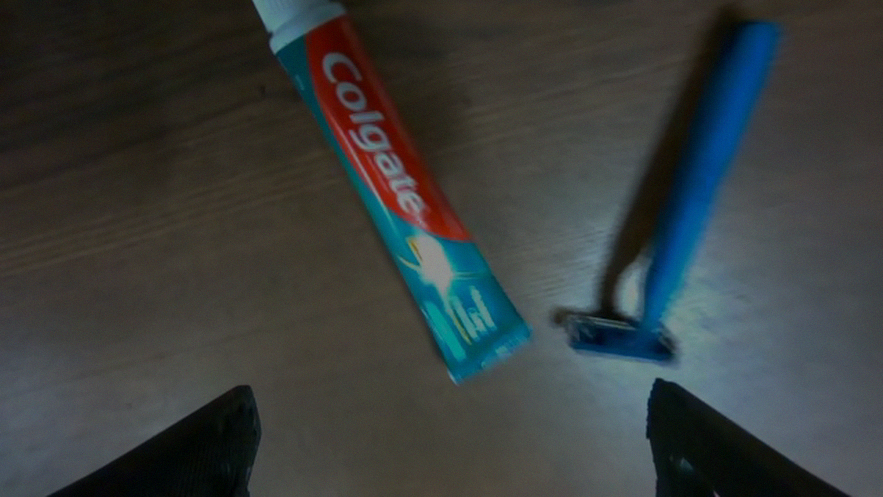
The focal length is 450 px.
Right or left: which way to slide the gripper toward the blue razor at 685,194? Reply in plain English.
For alignment with the blue razor at 685,194, the direction of travel is right.
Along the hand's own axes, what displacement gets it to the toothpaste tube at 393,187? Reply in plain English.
The three-part move needed to put the fingertips on the toothpaste tube at 393,187 is 0.5 inches left, 1.3 inches up and 2.0 inches forward.
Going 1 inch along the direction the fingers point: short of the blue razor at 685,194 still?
yes
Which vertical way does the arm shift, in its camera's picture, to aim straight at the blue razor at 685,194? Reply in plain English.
To point straight at the blue razor at 685,194, the robot's hand shifts in its camera picture up.
